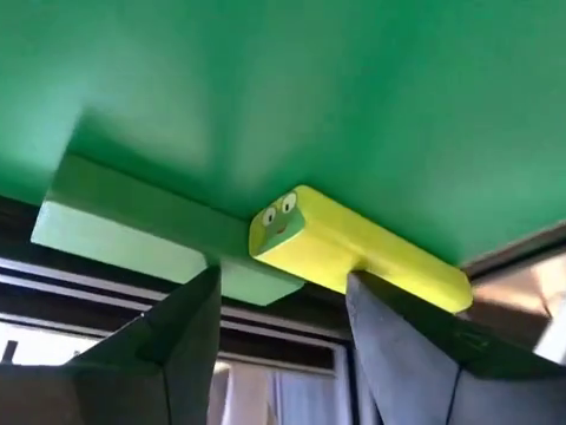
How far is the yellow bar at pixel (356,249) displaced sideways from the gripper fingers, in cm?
right by 1.8 cm
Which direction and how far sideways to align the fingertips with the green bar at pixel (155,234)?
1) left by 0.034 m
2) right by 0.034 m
1
